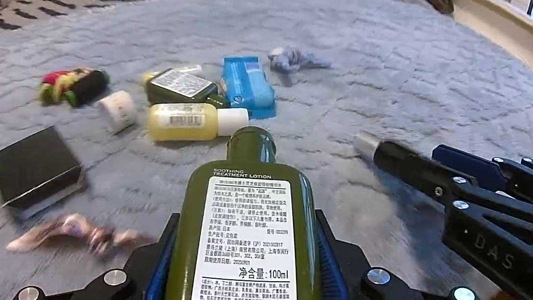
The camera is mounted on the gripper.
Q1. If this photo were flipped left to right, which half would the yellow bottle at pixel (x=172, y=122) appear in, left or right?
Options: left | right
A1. right

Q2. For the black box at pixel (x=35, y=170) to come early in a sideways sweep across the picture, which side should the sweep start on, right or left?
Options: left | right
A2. left

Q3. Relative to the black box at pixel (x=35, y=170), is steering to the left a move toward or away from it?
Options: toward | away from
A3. toward

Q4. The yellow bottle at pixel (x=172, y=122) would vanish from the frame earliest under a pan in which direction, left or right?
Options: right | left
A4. right

